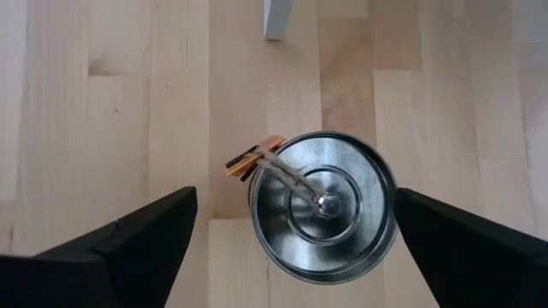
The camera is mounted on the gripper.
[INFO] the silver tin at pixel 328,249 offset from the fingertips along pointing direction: 0.9 cm
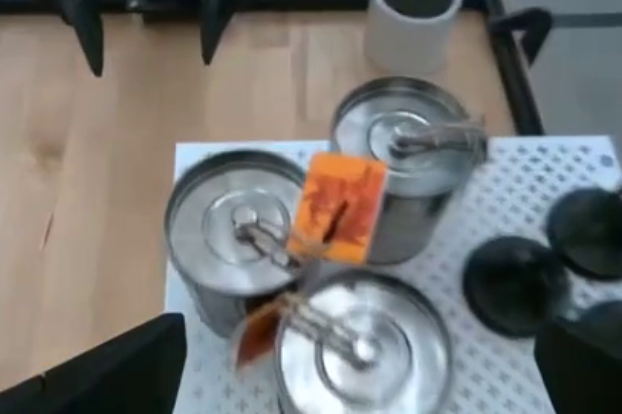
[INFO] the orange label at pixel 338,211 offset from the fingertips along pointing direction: 11.5 cm
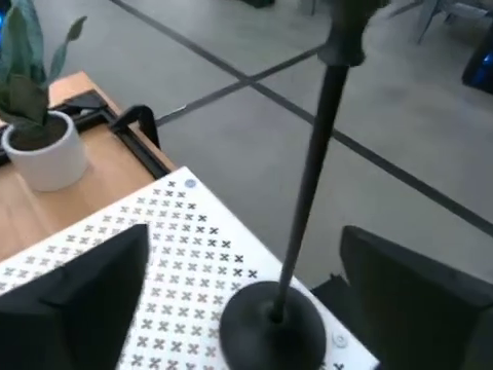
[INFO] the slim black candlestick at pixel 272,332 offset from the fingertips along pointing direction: 6.1 cm
